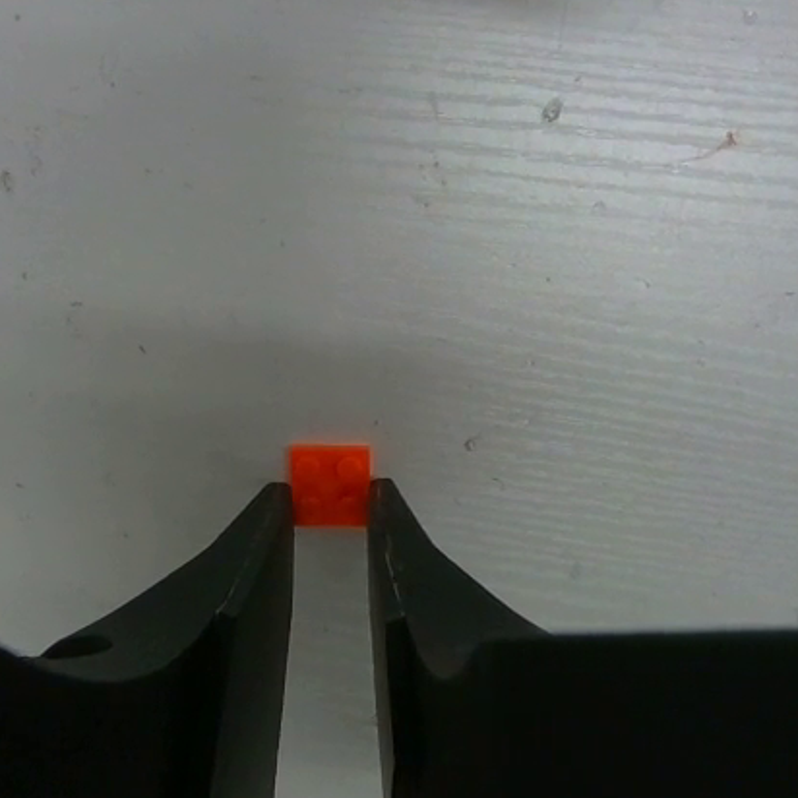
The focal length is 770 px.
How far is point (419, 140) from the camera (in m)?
0.14
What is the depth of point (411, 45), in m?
0.14
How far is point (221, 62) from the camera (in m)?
0.14
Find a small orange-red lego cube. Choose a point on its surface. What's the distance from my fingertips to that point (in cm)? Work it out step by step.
Where the fingertips would meet: at (331, 498), depth: about 14.9 cm
Small orange-red lego cube: at (330, 475), depth: about 15.0 cm
Forward = object depth - fingertip depth = 15.0 - 14.9 = 0.1 cm
Right of the fingertips: about 0.0 cm
Down from the fingertips: about -0.4 cm
Straight-line distance = sqrt(forward^2 + right^2 + down^2) = sqrt(0.1^2 + 0.0^2 + (-0.4)^2) = 0.4 cm
